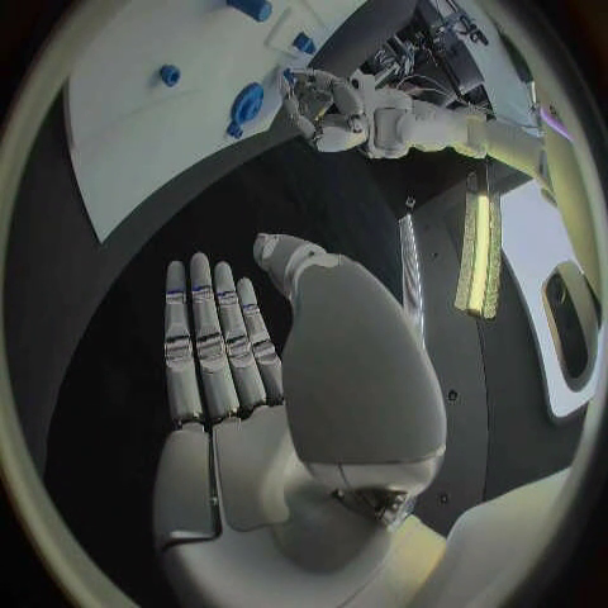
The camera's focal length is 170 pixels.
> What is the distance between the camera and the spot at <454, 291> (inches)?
59
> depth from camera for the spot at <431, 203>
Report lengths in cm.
218
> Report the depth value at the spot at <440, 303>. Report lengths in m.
1.61
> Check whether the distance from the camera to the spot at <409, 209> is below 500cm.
Yes
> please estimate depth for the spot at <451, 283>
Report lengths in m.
1.55
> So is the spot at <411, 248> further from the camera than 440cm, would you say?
No
